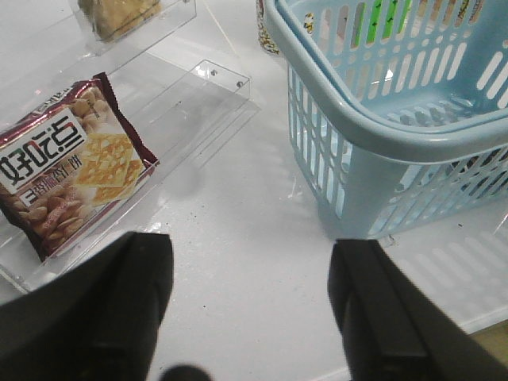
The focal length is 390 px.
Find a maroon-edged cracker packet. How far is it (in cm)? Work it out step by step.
Pixel: (75, 159)
Endpoints: (31, 112), (105, 215)
Size in pixels = √((105 - 31)² + (215 - 112)²) = 127 px
True size ≈ 12.0 cm
Depth = focal length × true size / size in pixels = 390 × 12.0 / 127 = 36.9 cm
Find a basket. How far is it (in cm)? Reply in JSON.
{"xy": [398, 83], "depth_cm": 49.8}
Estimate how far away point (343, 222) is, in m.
0.375
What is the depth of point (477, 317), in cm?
34.9
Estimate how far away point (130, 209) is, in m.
0.423
